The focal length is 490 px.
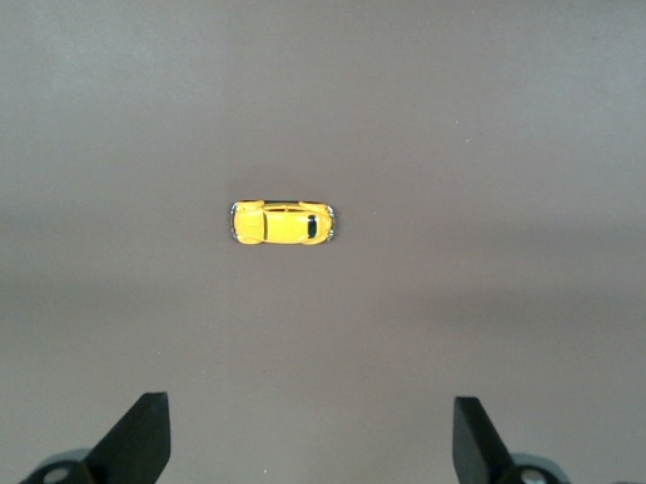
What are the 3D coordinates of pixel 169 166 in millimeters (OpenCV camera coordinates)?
(-165, -81, 529)

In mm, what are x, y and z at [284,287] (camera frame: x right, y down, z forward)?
(-43, 51, 559)

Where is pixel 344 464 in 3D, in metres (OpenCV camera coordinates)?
(0.028, 0.281, 0.614)

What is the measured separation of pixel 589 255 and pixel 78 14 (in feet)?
1.983

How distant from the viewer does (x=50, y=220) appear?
0.550 meters

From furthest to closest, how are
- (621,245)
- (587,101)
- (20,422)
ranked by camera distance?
(20,422) → (621,245) → (587,101)

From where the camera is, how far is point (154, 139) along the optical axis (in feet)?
1.715

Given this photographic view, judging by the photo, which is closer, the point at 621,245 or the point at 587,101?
the point at 587,101

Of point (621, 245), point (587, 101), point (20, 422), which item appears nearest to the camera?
point (587, 101)

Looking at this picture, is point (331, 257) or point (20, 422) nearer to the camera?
point (331, 257)

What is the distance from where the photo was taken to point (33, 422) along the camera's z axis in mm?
616

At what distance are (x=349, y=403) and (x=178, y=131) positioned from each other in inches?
14.65

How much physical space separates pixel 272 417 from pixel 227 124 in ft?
1.155

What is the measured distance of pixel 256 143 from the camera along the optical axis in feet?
1.704

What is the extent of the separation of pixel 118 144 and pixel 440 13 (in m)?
0.364

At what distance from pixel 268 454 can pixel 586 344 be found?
0.411 meters

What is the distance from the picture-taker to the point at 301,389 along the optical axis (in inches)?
23.23

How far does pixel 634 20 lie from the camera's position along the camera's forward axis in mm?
471

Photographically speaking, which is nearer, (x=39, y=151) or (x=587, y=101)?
(x=587, y=101)

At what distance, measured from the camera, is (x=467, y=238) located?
53.5cm

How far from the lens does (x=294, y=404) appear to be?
0.595 m

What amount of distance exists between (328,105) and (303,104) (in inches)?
1.03

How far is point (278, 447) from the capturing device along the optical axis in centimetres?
61.1
